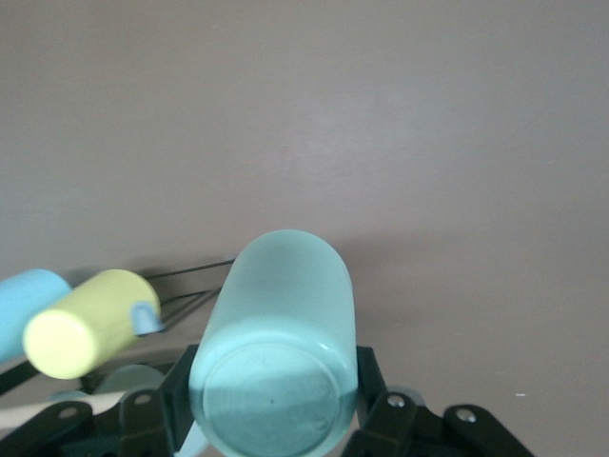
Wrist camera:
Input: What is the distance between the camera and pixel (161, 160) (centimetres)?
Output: 42
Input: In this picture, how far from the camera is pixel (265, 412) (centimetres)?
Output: 12
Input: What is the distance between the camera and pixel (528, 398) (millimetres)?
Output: 414
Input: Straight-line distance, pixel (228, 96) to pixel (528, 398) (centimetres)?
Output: 48
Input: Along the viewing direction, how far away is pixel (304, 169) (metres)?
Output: 0.41
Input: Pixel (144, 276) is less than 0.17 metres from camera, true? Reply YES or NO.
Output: NO
